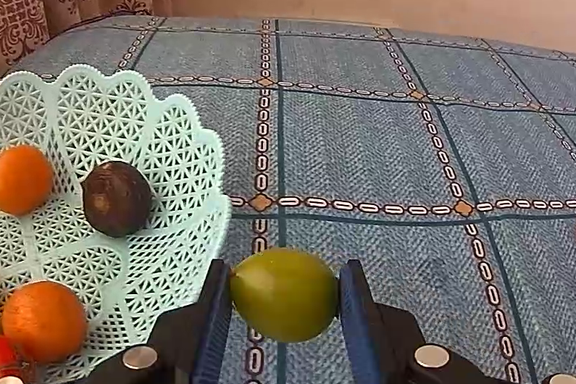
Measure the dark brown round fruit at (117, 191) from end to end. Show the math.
Real size ≈ 3.9 cm
Opposite edges: (115, 160), (120, 238)
Size in the image = √((120 - 115)² + (238 - 160)²) = 78 px
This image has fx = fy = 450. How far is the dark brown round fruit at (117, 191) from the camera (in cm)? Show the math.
Distance from the camera = focal length · real size / size in the image = 450 · 3.9 / 78 = 22.5 cm
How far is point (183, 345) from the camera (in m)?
0.084
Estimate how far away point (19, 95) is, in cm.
24.6
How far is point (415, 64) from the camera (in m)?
0.415
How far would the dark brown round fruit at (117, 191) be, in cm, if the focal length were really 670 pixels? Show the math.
Distance from the camera = focal length · real size / size in the image = 670 · 3.9 / 78 = 33.5 cm
